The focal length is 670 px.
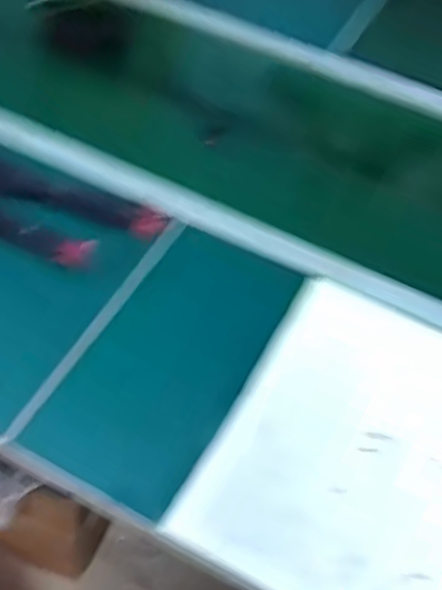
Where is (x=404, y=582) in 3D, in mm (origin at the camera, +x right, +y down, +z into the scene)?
(172, 274, 627)

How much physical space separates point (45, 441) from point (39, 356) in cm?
15.7

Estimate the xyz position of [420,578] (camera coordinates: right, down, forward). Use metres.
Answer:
(0.189, 0.272, 0.633)

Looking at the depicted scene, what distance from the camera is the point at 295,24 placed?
1481mm

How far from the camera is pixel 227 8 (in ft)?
4.745

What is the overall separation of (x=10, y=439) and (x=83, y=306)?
0.708 feet

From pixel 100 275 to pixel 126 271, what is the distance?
33mm

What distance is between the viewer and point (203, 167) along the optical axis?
1058 millimetres

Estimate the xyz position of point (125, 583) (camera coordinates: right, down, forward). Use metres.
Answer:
(-0.196, 0.595, 1.301)

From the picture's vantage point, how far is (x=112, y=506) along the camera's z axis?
0.625 meters

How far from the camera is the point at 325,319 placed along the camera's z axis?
31.69 inches

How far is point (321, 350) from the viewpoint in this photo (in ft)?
2.531

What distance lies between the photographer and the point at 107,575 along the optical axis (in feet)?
4.296

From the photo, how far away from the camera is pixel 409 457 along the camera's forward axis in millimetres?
703

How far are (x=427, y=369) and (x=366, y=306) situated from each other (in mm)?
108

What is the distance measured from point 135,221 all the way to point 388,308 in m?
0.333

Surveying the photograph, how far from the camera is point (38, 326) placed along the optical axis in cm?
80.3

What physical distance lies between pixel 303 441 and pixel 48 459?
0.267 meters
